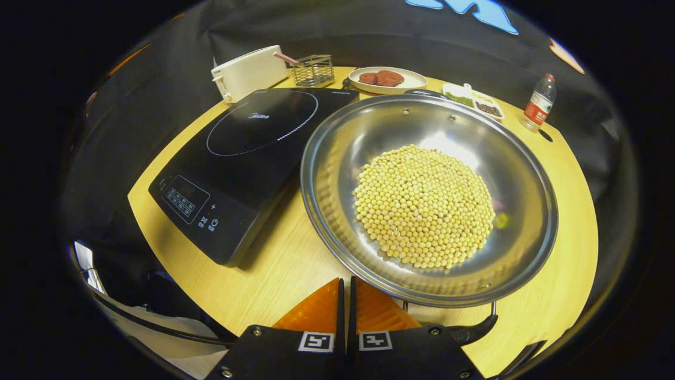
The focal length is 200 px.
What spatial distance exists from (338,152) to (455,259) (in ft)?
0.555

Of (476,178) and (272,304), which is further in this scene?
(476,178)

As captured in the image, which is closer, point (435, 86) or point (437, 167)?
point (437, 167)

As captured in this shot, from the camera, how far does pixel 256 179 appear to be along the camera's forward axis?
0.190 meters

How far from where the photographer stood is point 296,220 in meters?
0.213

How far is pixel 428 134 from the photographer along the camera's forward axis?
0.751ft

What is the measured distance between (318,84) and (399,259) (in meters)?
0.467

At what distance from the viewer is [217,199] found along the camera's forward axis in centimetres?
17.7

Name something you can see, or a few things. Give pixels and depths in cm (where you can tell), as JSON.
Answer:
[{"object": "plastic bottle", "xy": [539, 102]}, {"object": "wide steel pot", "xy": [332, 179]}, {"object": "small wire basket", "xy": [312, 69]}, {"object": "light wooden bench", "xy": [272, 269], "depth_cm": 17.9}, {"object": "black induction cooktop", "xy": [242, 155], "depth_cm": 21.6}, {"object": "white appliance", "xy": [249, 72], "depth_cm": 39.4}]

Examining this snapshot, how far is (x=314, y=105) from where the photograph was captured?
0.275 meters

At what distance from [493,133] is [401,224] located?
0.192 m

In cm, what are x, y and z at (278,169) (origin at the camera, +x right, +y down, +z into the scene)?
(-6.2, -2.5, 19.6)

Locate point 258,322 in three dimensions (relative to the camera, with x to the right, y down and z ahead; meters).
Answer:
(-0.084, 0.152, 0.142)

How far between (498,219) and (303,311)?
218 millimetres

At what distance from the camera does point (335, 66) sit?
0.589 m

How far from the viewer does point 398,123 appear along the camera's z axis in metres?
0.227

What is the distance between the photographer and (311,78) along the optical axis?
16.76 inches
